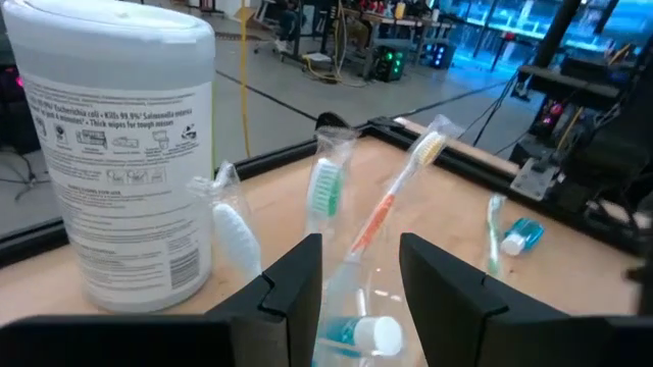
Operator: Between the surface at 96,80 and the surface at 269,254, which is nearer the lens?
Robot: Between the surface at 269,254 and the surface at 96,80, the one closer to the camera is the surface at 96,80.
Operator: what's the real distance the surface at 160,226 to the surface at 269,254
Robot: The surface at 160,226 and the surface at 269,254 are 5.5 inches apart.
Operator: Let me know the depth of the surface at 300,300.
Robot: The surface at 300,300 has a depth from the camera of 2.7 inches.
Operator: Of the surface at 249,289 and the surface at 133,102, which has the smaller depth?
Robot: Of the two, the surface at 249,289 and the surface at 133,102, the one nearest the camera is the surface at 249,289.
Operator: Is the surface at 218,299 more remote from the camera than the surface at 160,226? Write 1 for yes and 0 for no.
Robot: 1
Operator: How far would I have to move to get from the surface at 96,80 to the surface at 249,289 in a straight line?
Robot: In the real scene, the surface at 96,80 and the surface at 249,289 are separated by 6.3 inches, point to point.
Operator: If I drew a straight line from the surface at 218,299 to the surface at 300,300, how long would it be?
Robot: The distance from the surface at 218,299 to the surface at 300,300 is 10.0 inches.
